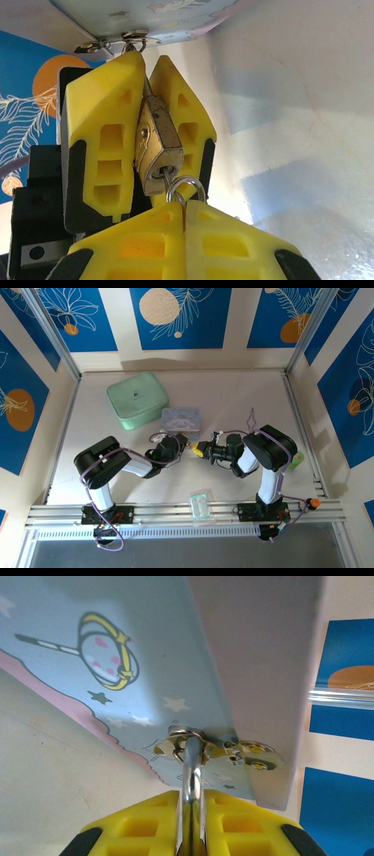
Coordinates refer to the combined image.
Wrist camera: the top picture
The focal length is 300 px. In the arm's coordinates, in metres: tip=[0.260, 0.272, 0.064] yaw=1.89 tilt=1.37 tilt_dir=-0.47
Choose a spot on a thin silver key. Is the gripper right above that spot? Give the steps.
Thin silver key: pixel (166, 175)
Spot straight below the gripper: (339, 169)
Gap right in the image ≈ -0.015 m
Gap up in the image ≈ -0.008 m
Image right, in the arm's axes = (cos(yaw), sin(yaw)) = (cos(1.89), sin(1.89)) = (-0.314, 0.949)
Image up, in the arm's axes = (-sin(yaw), cos(yaw)) = (-0.949, -0.314)
Move = gap right × image right + gap up × image up = -0.015 × (-0.314, 0.949) + (-0.008) × (-0.949, -0.314) = (0.012, -0.012) m
Target = tip + move = (0.260, 0.272) + (0.012, -0.012) = (0.272, 0.260) m
Distance to move = √(0.012² + (-0.012)²) = 0.017 m
Lined up (within 0.02 m)? 0.017 < 0.02, so yes
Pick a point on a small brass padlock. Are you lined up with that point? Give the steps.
Small brass padlock: pixel (157, 138)
Spot straight below the gripper: (339, 169)
Gap right in the image ≈ -0.026 m
Gap up in the image ≈ 0.004 m
Image right, in the arm's axes = (cos(yaw), sin(yaw)) = (cos(1.89), sin(1.89)) = (-0.314, 0.949)
Image up, in the arm's axes = (-sin(yaw), cos(yaw)) = (-0.949, -0.314)
Move = gap right × image right + gap up × image up = -0.026 × (-0.314, 0.949) + 0.004 × (-0.949, -0.314) = (0.004, -0.026) m
Target = tip + move = (0.260, 0.272) + (0.004, -0.026) = (0.264, 0.246) m
Distance to move = √(0.004² + (-0.026)²) = 0.026 m
Lined up (within 0.02 m)? 0.026 ≥ 0.02, so no
